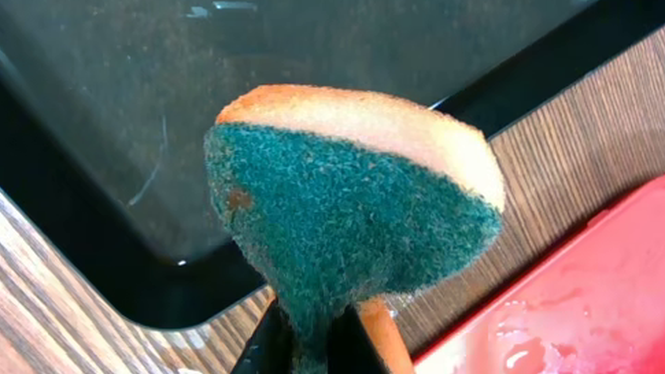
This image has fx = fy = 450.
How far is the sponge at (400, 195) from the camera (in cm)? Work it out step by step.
Real size: about 4.6 cm
Endpoints: (251, 263), (492, 154)
Apparent size = sqrt((492 - 251)^2 + (263 - 154)^2) = 265 px
Distance = focal length * real size / apparent size = 450 * 4.6 / 265 = 7.8 cm
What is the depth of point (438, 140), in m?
0.074
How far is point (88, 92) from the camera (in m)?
0.174
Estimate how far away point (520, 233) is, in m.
0.231
